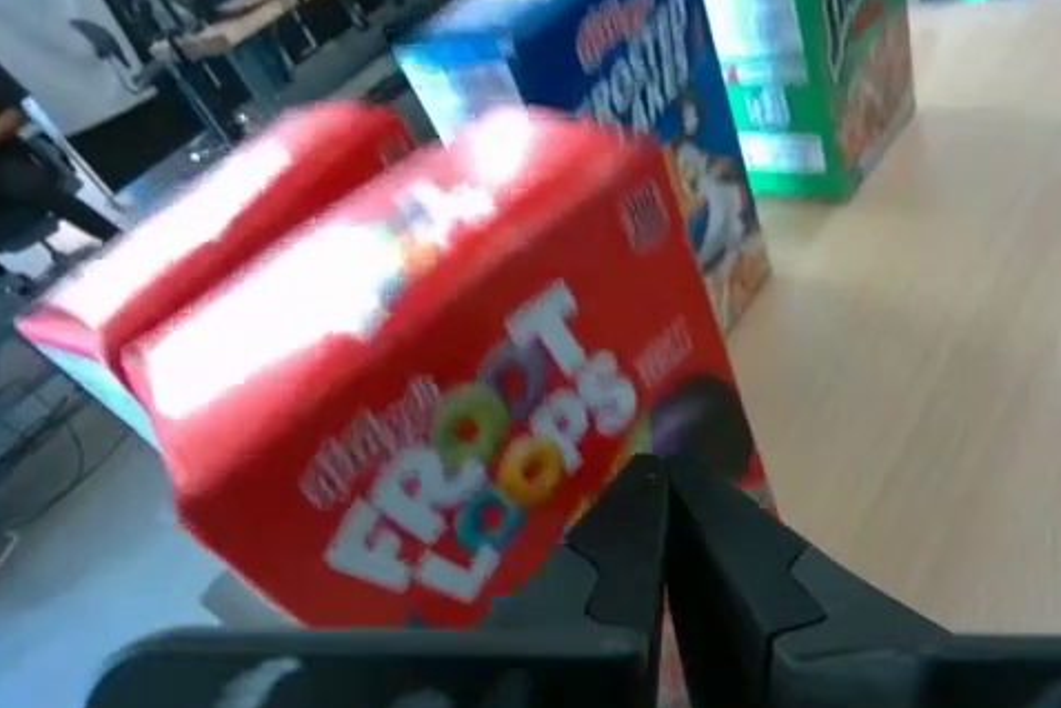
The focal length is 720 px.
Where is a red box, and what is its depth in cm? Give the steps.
Position in the image: (418, 378)
Endpoints: (181, 511), (696, 267)
Span in the image = √((696 − 181)² + (511 − 267)²) = 570 px
True span ≈ 7.5 cm
Depth = focal length × true span ÷ span in the image = 720 × 7.5 ÷ 570 = 9.5 cm
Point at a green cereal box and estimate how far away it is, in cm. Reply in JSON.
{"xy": [809, 21], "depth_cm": 22.6}
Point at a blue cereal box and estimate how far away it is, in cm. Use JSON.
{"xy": [578, 34], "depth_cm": 16.1}
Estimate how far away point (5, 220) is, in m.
2.005
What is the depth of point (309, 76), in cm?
285.0
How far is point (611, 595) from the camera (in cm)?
6.3
